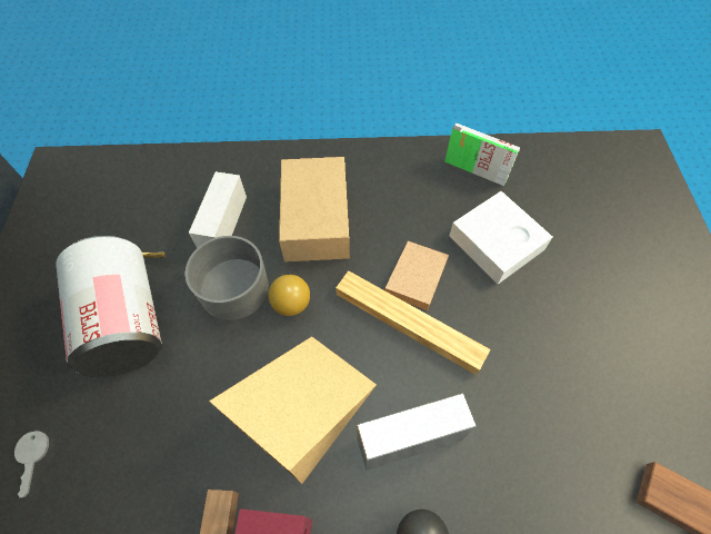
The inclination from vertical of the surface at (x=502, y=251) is 90 deg.
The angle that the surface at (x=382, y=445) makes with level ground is 0 deg.
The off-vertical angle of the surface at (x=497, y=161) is 0 deg.
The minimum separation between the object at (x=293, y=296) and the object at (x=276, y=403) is 25 millimetres.
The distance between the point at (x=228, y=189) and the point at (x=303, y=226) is 97 millimetres.
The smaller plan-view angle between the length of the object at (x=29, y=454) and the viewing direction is 2 deg.
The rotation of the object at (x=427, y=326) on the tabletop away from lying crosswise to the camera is 32 deg.
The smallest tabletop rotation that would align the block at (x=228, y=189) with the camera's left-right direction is 79 deg.
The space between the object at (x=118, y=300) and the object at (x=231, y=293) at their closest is 35 millimetres.
